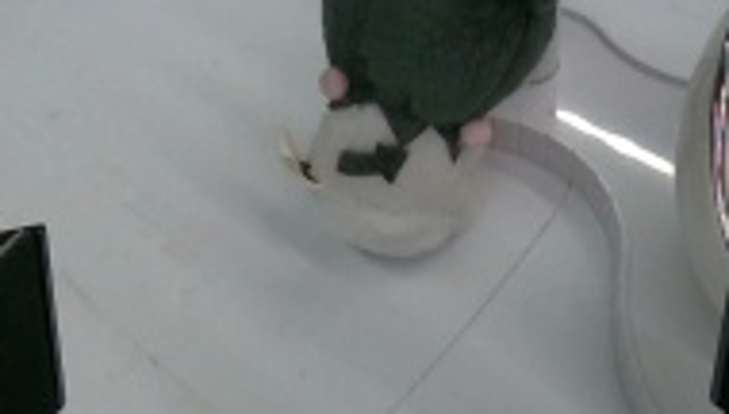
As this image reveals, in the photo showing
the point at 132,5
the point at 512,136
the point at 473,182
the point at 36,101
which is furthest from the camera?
the point at 132,5

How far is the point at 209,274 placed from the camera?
0.274m

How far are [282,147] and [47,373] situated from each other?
20.9 centimetres

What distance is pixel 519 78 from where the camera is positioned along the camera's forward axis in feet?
0.741

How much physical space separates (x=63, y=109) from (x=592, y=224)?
21.0 cm

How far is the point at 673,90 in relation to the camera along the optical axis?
0.277 metres

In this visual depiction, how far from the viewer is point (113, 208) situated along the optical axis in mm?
297

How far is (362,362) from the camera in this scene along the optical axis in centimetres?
24.6

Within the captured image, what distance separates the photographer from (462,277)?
10.21 inches

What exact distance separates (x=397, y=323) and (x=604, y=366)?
6.0 cm

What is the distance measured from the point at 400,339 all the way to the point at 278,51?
0.451 feet

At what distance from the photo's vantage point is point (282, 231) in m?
0.279

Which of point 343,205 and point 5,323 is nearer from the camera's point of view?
point 5,323

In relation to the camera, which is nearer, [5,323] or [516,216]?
[5,323]

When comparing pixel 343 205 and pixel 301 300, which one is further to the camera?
pixel 301 300

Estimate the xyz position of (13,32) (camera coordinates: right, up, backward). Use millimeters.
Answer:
(-160, 79, -370)

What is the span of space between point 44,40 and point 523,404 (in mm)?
261

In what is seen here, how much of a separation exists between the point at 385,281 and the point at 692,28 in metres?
0.145

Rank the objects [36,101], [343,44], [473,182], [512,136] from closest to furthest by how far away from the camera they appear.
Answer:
1. [343,44]
2. [473,182]
3. [512,136]
4. [36,101]

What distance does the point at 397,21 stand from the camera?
8.33 inches

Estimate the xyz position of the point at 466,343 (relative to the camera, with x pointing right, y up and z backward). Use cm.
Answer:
(2.9, -4.0, -24.6)

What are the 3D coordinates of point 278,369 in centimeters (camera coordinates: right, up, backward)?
(-2.6, -4.9, -24.9)

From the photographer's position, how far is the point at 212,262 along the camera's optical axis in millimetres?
276
